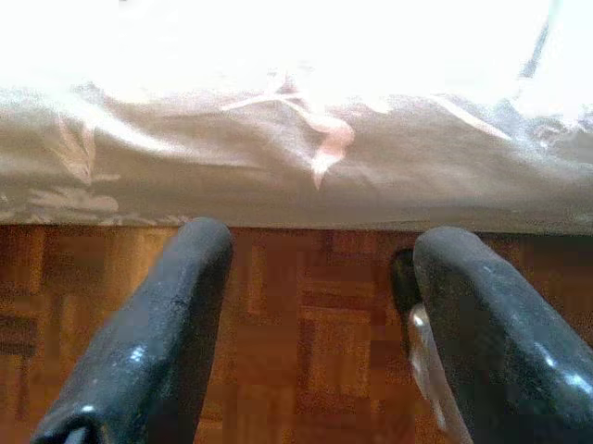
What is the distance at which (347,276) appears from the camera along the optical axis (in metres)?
0.68

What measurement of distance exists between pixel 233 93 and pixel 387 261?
50.9 cm

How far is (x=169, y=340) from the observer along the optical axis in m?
0.06

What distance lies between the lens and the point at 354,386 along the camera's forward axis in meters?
0.68

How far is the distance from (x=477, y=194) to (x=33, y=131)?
29.9cm

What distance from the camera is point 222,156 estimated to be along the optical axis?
0.802 ft

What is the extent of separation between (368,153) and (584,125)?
4.88 inches

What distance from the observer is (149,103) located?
0.787ft

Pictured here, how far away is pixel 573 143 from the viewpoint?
214 millimetres

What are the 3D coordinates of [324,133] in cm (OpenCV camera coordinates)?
(1.8, -5.5, 23.1)

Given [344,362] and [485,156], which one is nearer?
[485,156]

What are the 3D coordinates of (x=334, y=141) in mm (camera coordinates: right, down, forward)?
(24, -50, 232)

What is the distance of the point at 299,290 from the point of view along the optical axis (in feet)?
2.25

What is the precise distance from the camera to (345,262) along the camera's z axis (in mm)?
679

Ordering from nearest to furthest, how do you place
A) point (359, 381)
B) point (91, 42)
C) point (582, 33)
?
1. point (582, 33)
2. point (91, 42)
3. point (359, 381)

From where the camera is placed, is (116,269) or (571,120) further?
(116,269)

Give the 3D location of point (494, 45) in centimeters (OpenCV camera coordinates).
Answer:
(11.6, -10.3, 21.3)

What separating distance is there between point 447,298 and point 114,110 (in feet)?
0.78

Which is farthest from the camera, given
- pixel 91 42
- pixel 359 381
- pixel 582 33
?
pixel 359 381

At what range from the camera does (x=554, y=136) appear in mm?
214

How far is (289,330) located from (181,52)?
551 mm

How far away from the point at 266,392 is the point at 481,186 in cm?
59.4

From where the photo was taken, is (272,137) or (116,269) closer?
(272,137)
